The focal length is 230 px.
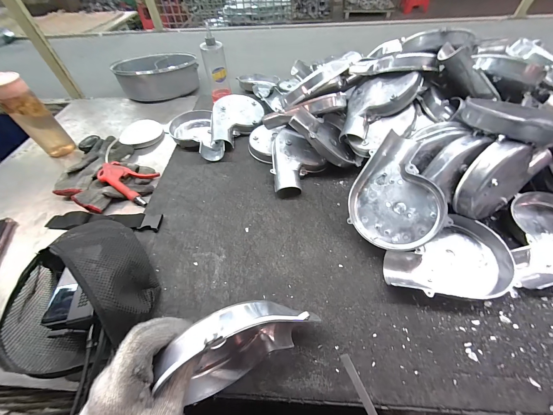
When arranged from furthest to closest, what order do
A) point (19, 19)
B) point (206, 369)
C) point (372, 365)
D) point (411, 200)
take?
point (19, 19)
point (411, 200)
point (372, 365)
point (206, 369)

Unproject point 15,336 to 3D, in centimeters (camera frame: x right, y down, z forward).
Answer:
(-38.2, 18.8, 34.1)

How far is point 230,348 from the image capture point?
31.2cm

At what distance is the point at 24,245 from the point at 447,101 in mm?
904

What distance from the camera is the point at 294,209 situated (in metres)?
0.497

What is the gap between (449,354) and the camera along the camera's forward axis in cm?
32.9

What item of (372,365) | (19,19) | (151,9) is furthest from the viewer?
(151,9)

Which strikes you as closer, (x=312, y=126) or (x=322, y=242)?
(x=322, y=242)

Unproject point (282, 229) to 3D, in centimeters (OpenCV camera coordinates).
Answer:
(1.3, 4.4, 46.8)

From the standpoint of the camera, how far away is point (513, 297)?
372 mm

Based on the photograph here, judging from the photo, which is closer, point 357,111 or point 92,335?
point 92,335

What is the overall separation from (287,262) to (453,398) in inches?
11.10

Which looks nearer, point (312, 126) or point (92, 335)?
point (92, 335)

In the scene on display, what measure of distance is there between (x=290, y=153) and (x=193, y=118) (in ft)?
1.149

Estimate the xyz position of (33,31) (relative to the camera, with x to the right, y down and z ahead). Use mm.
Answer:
(-740, -536, 710)

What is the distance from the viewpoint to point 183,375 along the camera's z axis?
0.762 feet

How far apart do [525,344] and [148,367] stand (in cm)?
48.7

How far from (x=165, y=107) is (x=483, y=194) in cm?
91.1

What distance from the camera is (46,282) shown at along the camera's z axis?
41.9cm

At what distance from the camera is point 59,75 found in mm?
814

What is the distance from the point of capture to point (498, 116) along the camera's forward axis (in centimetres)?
36.4

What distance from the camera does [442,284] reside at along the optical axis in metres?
0.378

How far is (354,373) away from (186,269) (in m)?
0.308
